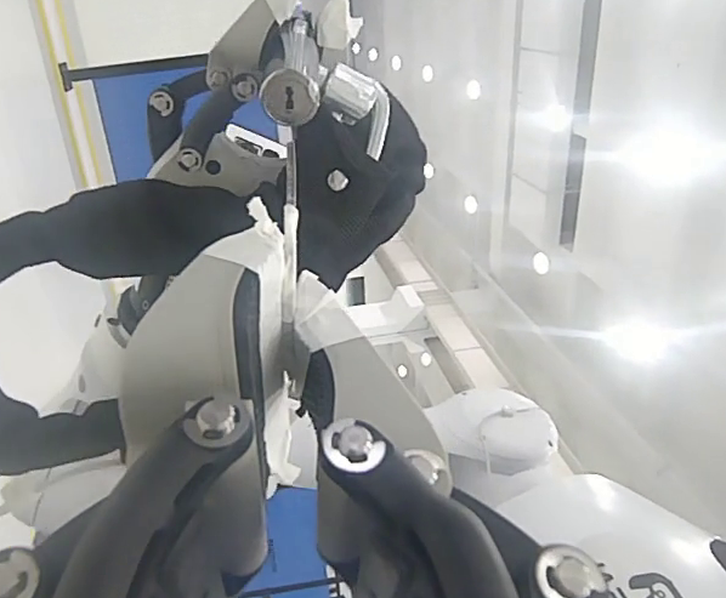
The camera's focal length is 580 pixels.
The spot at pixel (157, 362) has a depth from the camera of 10.5 cm.
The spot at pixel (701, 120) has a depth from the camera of 398.1 cm.
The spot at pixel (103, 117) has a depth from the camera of 280.8 cm.
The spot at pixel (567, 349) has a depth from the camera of 550.1 cm.
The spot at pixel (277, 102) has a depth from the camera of 17.7 cm.
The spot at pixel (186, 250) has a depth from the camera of 21.1 cm.
